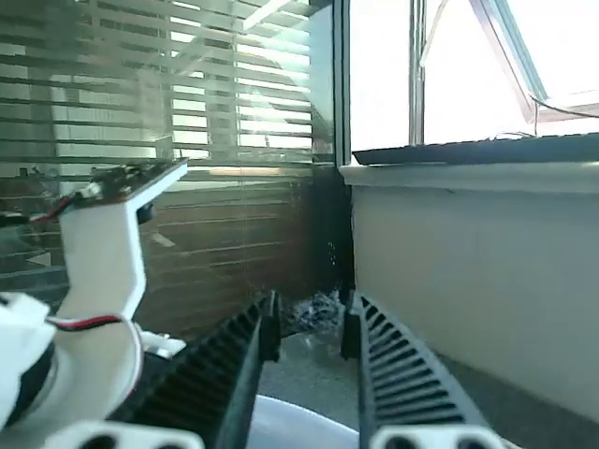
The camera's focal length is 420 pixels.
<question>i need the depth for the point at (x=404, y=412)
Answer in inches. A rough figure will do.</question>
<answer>roughly 3 in</answer>
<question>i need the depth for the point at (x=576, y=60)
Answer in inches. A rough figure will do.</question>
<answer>roughly 31 in</answer>
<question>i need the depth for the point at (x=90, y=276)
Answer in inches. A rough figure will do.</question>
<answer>roughly 6 in</answer>
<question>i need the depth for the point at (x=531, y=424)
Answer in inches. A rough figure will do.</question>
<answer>roughly 17 in</answer>
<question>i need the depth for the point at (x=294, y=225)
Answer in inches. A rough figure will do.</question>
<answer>roughly 27 in</answer>
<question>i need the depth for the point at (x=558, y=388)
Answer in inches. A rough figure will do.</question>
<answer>roughly 18 in</answer>
